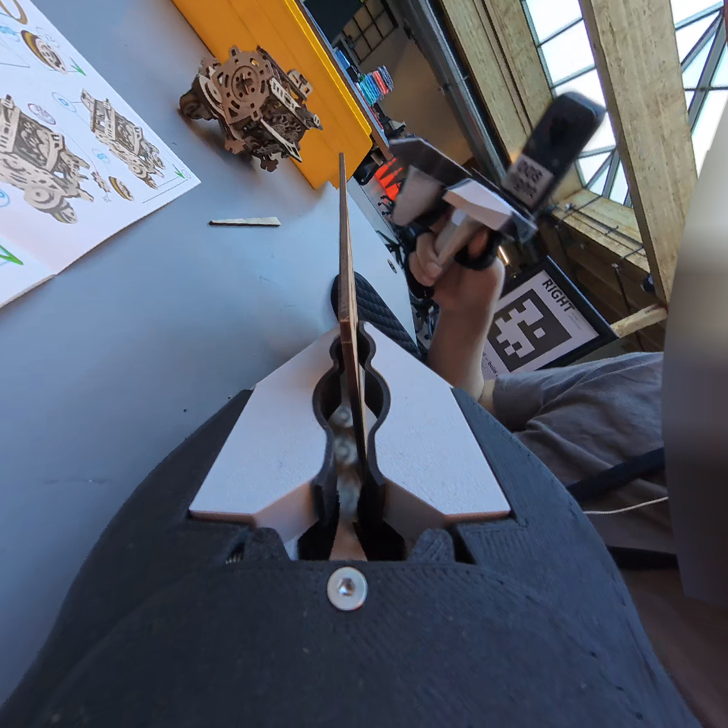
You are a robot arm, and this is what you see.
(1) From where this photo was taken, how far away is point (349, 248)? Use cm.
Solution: It's roughly 11.7 centimeters from the lens.
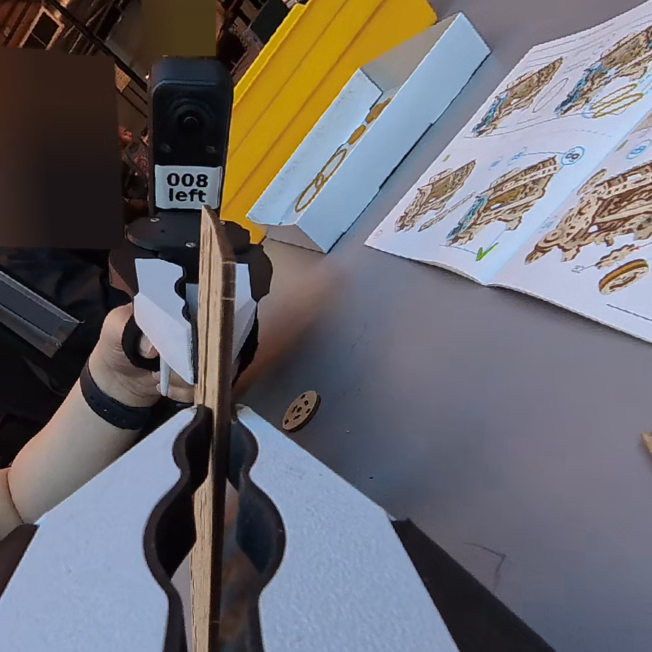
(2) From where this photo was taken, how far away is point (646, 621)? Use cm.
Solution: It's roughly 13.4 centimeters from the lens.
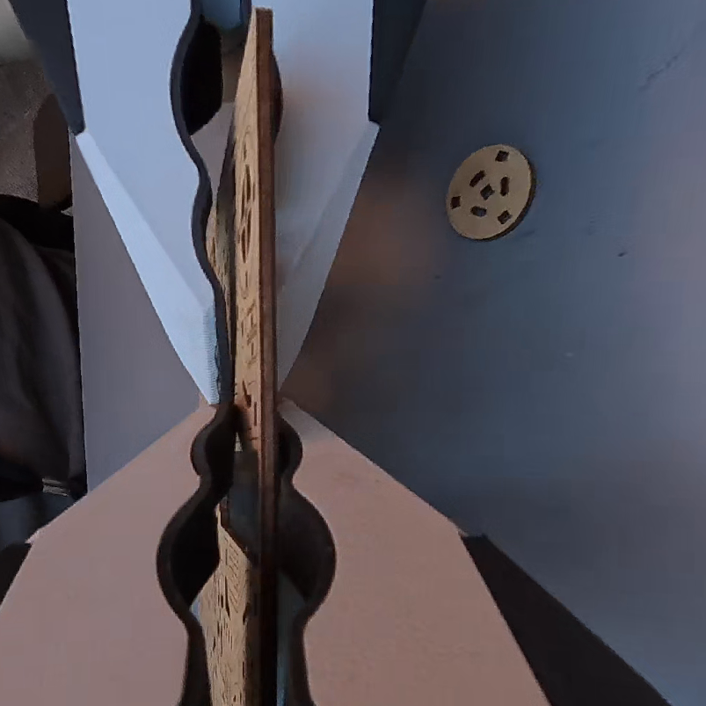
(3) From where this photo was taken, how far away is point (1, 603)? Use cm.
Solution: It's roughly 7.6 centimeters from the lens.
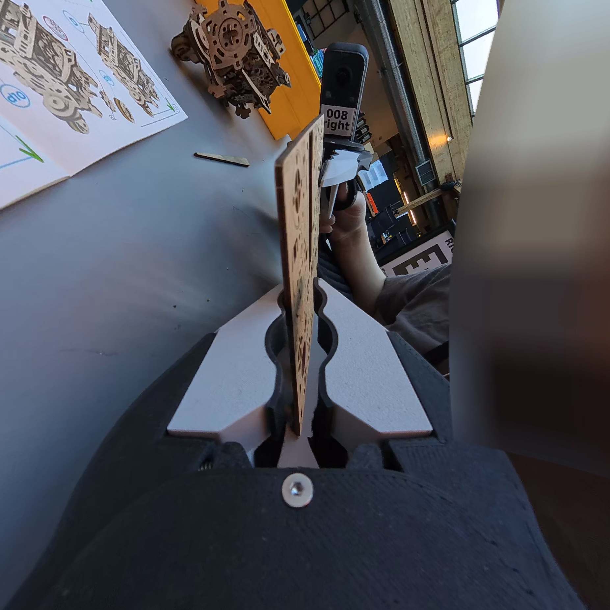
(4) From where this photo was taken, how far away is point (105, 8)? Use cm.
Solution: It's roughly 18.4 centimeters from the lens.
